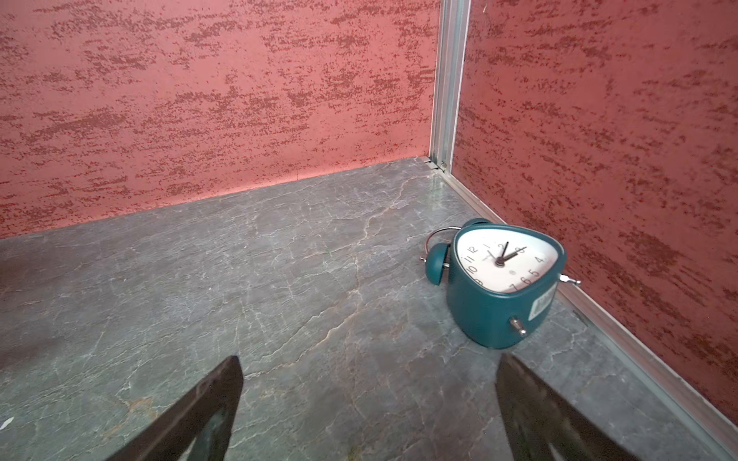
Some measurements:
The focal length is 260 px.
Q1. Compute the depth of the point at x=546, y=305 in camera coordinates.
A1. 7.5 inches

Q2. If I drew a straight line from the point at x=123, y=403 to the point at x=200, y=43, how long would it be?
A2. 14.7 inches

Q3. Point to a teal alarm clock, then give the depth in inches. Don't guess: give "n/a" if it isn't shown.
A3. x=502, y=279, 7.3 inches

